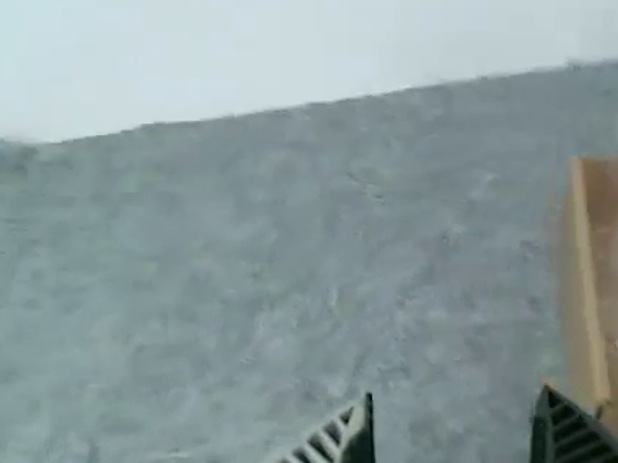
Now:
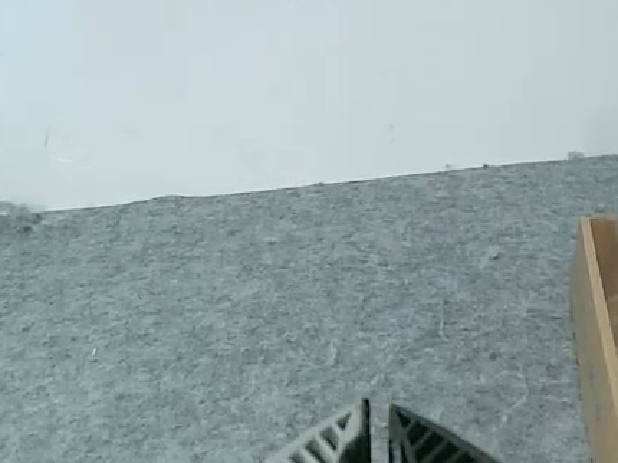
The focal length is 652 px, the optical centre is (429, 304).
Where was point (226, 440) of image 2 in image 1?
[241, 387]
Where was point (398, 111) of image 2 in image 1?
[388, 20]
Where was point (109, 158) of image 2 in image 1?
[91, 81]
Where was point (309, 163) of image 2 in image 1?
[297, 78]
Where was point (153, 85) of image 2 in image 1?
[127, 2]
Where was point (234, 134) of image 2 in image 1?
[218, 51]
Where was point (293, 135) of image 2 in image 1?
[279, 50]
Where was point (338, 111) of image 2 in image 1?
[324, 22]
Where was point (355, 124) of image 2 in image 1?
[343, 35]
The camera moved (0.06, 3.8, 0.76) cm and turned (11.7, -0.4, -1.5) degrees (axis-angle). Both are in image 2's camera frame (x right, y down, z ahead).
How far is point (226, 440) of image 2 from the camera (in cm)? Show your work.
In image 1: (241, 387)
Lens distortion: small
Without the rotation = (241, 387) rotated by (-11.7, 0.4, 1.5) degrees = (233, 522)
Shift in y = 522 - 440 = 82 px
Pixels from centre = 522 - 304 = 218 px
Depth = (focal length · move down - pixels from centre · move ahead) / shift = (652 · 3.8 - 218 · 0.76) / 82 = (2477.6 - 165.68) / 82 = 2311.92 / 82 = 28.2 cm
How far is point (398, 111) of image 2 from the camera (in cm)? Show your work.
In image 1: (388, 20)
Lens distortion: small
Without the rotation = (388, 20) rotated by (-11.7, 0.4, 1.5) degrees = (400, 167)
Shift in y = 167 - 111 = 56 px
Pixels from centre = 167 - 304 = -137 px
Depth = (focal length · move down - pixels from centre · move ahead) / shift = (652 · 3.8 - (-137) · 0.76) / 56 = (2477.6 - (-104.12)) / 56 = 2581.72 / 56 = 46.1 cm
